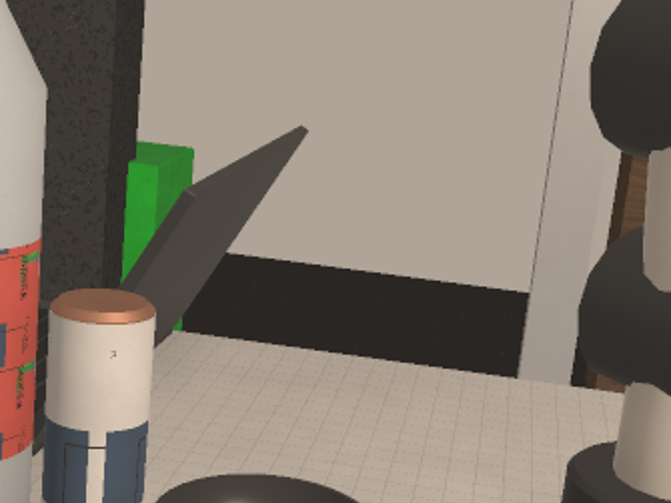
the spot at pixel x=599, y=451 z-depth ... 80.3 centimetres
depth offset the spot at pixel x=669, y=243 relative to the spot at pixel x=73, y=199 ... -173.8 centimetres
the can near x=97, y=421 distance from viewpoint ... 64.8 centimetres
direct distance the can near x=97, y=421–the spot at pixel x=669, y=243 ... 32.0 centimetres
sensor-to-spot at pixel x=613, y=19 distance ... 71.8 centimetres
